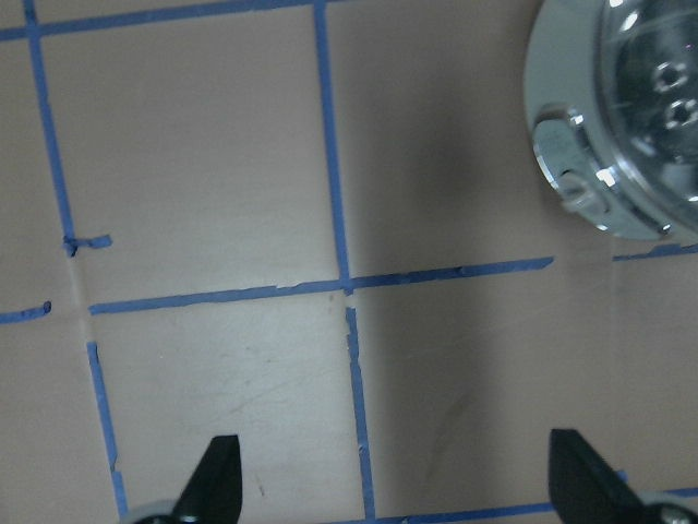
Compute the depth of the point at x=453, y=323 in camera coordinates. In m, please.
The camera is 0.458 metres from the point at x=453, y=323.
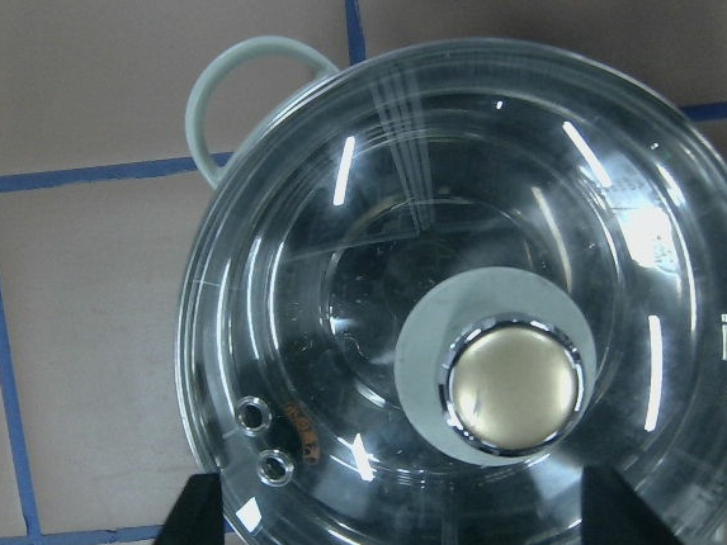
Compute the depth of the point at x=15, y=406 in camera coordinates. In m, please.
The camera is 0.381 metres from the point at x=15, y=406.
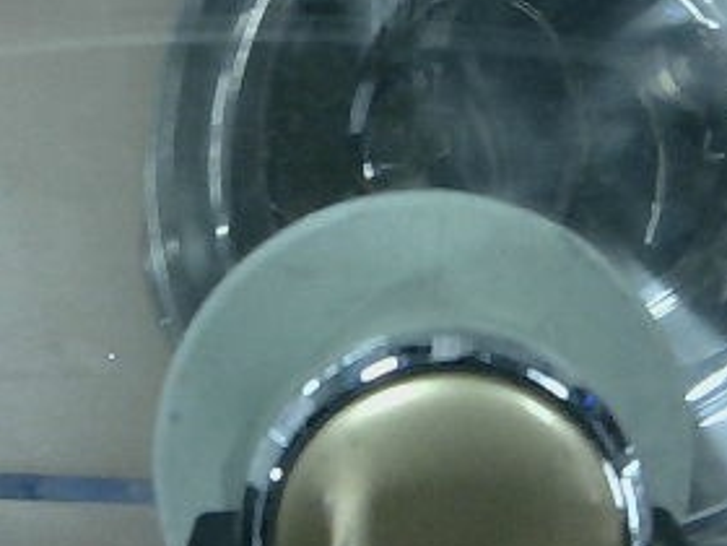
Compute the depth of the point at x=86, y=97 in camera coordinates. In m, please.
The camera is 0.413 metres from the point at x=86, y=97.
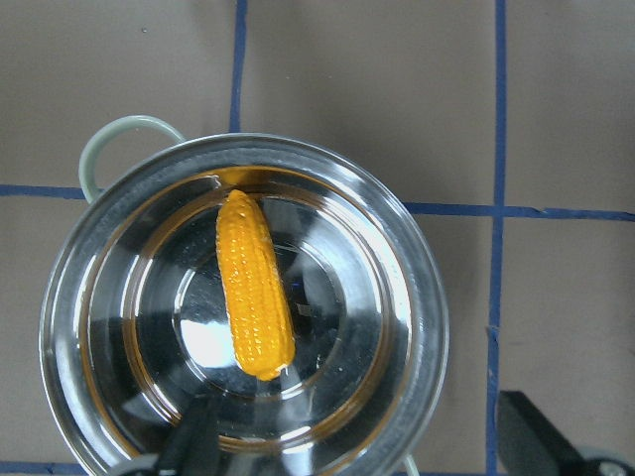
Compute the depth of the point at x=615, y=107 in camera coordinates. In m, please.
The camera is 0.422 metres from the point at x=615, y=107.
